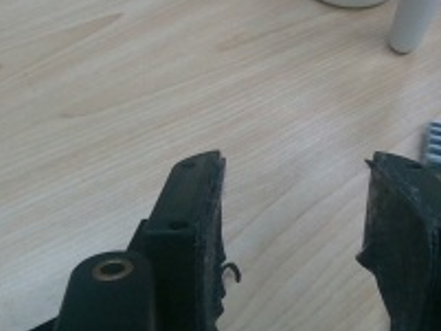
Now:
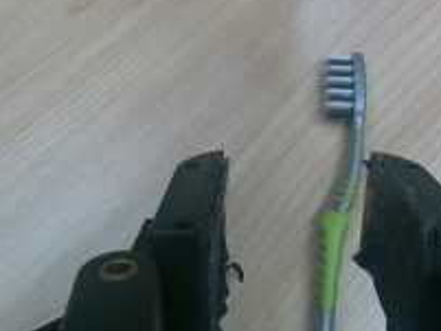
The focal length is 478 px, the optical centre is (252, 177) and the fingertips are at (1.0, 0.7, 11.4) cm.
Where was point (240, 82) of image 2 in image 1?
[350, 128]
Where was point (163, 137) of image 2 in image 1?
[278, 156]
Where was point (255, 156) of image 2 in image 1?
[353, 191]
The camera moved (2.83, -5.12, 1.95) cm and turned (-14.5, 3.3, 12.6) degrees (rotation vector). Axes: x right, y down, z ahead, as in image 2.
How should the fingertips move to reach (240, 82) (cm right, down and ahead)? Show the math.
In image 1: (350, 128)
Lens distortion: small
Without the rotation = (350, 128) rotated by (14.5, -3.3, -12.6) degrees = (300, -17)
Disparity in y = -17 - 82 = -99 px
Pixels from centre = -17 - 177 = -194 px
Depth = (focal length * move down - pixels from centre * move ahead) / disparity = (478 * (-5.12) - (-194) * 1.95) / (-99) = (-2447.36 - (-378.3)) / (-99) = -2069.06 / (-99) = 20.9 cm
Right of the camera = (x - centre x) * depth / focal length = (240 - 252) * 20.9 / 478 = -0.5 cm
Down from the camera = (y - centre y) * depth / focal length = (82 - 177) * 20.9 / 478 = -4.2 cm
From the fingertips = (right, down, depth) - fingertips = (-0.5, -4.2, 20.9) - (1.0, 0.7, 11.4) = (-1.5, -4.9, 9.5) cm
Between the fingers? no
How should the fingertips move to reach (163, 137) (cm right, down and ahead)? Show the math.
In image 1: (278, 156)
Lens distortion: small
Without the rotation = (278, 156) rotated by (14.5, -3.3, -12.6) degrees = (232, 29)
Disparity in y = 29 - 137 = -108 px
Pixels from centre = 29 - 177 = -148 px
Depth = (focal length * move down - pixels from centre * move ahead) / disparity = (478 * (-5.12) - (-148) * 1.95) / (-108) = (-2447.36 - (-288.6)) / (-108) = -2158.76 / (-108) = 20.0 cm
Right of the camera = (x - centre x) * depth / focal length = (163 - 252) * 20.0 / 478 = -3.7 cm
Down from the camera = (y - centre y) * depth / focal length = (137 - 177) * 20.0 / 478 = -1.7 cm
From the fingertips = (right, down, depth) - fingertips = (-3.7, -1.7, 20.0) - (1.0, 0.7, 11.4) = (-4.7, -2.4, 8.6) cm
Between the fingers? no
